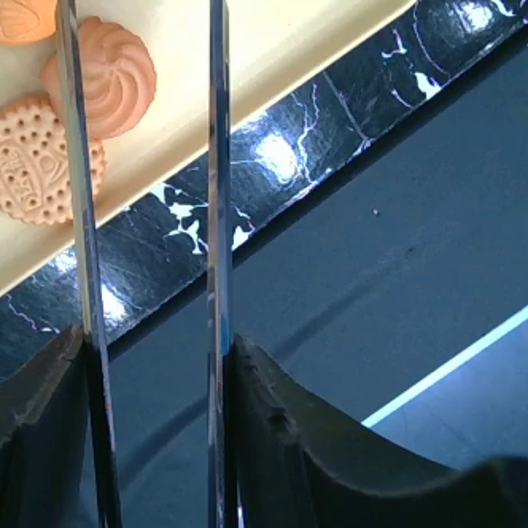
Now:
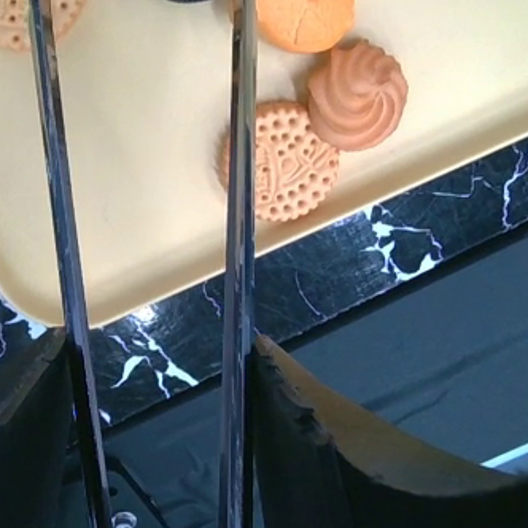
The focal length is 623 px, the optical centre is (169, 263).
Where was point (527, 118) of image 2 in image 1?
[297, 67]
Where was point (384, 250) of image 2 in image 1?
[189, 231]
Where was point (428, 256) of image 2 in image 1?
[239, 229]
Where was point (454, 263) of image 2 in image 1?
[268, 230]
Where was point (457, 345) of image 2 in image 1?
[295, 314]
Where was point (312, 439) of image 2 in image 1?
on the gripper
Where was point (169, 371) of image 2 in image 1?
hidden
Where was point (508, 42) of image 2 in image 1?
out of view
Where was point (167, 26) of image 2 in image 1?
out of view
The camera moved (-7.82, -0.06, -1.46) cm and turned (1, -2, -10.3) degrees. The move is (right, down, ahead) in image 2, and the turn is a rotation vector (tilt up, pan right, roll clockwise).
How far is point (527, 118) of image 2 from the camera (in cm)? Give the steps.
Same point in image 1: (297, 67)
Lens distortion: small
With the camera's turn undone = (297, 67) rotated by (-1, 2, 10.3) degrees = (351, 105)
Shift in x = 351 - 527 = -176 px
Pixels from centre = 351 - 169 = 182 px
Depth = (focal length * move right - pixels from centre * move ahead) / shift = (623 * (-7.82) - 182 * (-1.46)) / (-176) = (-4871.86 - (-265.72)) / (-176) = -4606.14 / (-176) = 26.2 cm
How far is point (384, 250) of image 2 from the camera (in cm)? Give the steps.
Same point in image 1: (189, 231)
Lens distortion: small
With the camera's turn undone = (189, 231) rotated by (-1, 2, 10.3) degrees = (215, 248)
Shift in x = 215 - 384 = -169 px
Pixels from centre = 215 - 169 = 46 px
Depth = (focal length * move right - pixels from centre * move ahead) / shift = (623 * (-7.82) - 46 * (-1.46)) / (-169) = (-4871.86 - (-67.16)) / (-169) = -4804.7 / (-169) = 28.4 cm
